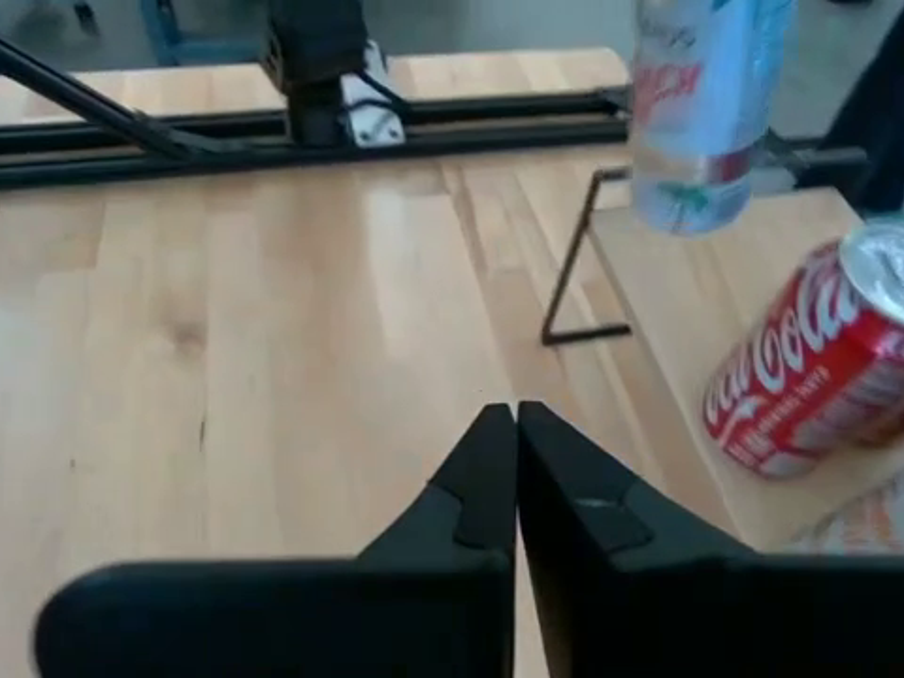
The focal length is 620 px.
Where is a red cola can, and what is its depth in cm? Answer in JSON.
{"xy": [876, 319], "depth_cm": 21.7}
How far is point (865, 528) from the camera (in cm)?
22.1
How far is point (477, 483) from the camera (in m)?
0.075
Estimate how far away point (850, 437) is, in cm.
26.3
